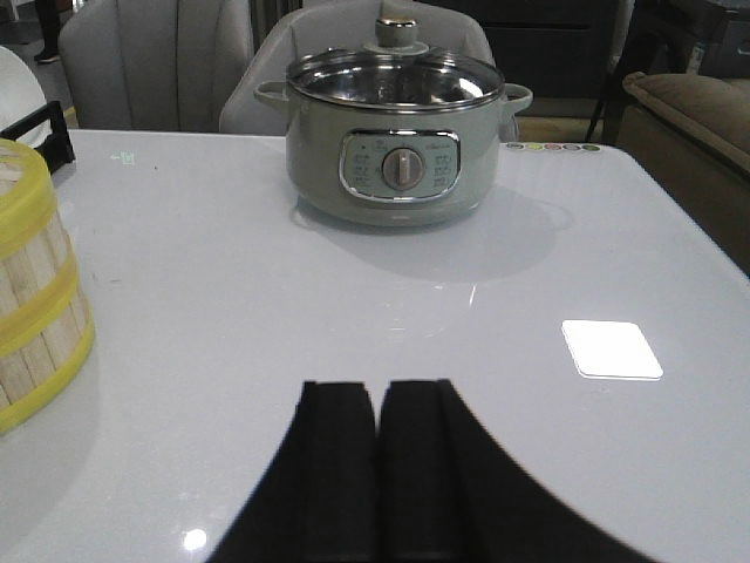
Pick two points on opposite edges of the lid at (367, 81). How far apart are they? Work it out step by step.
True size ≈ 22.8 cm
Opposite edges: (290, 83), (503, 78)
Size in pixels = √((503 − 290)² + (83 − 78)²) = 213 px
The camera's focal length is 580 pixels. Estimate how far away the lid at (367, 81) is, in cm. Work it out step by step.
Depth = focal length × true size ÷ size in pixels = 580 × 22.8 ÷ 213 = 62.1 cm
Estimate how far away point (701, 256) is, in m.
0.606
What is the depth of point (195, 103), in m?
1.428
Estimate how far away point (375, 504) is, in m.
0.090
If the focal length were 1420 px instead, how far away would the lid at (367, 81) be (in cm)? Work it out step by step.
Depth = focal length × true size ÷ size in pixels = 1420 × 22.8 ÷ 213 = 152.0 cm
